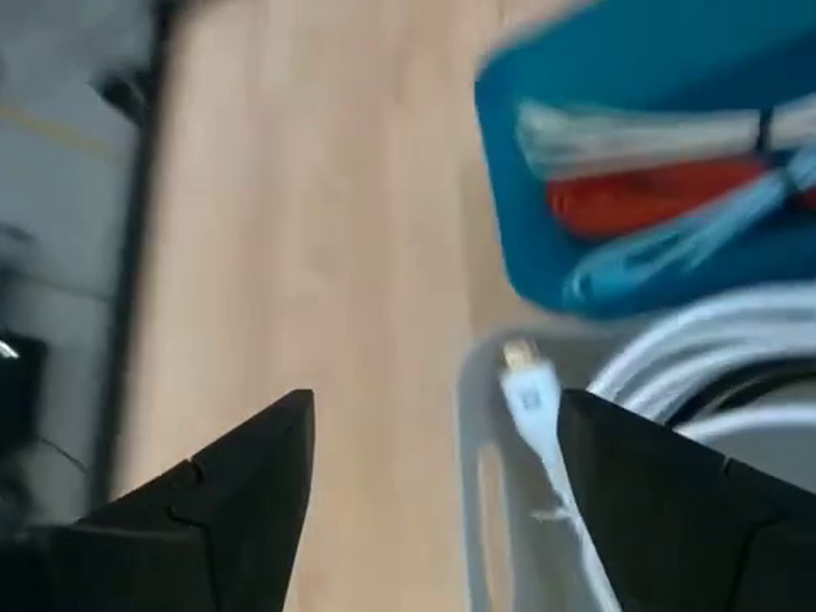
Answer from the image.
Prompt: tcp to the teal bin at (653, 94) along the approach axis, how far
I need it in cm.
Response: 16.8 cm

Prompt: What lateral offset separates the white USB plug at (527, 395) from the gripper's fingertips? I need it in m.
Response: right: 0.039 m

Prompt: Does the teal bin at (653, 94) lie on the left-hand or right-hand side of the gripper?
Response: right

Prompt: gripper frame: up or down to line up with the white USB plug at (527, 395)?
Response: down

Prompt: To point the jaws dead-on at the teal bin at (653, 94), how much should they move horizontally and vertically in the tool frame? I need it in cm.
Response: right: 11.0 cm, up: 6.4 cm

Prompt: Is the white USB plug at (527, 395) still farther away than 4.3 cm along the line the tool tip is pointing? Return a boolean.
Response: true

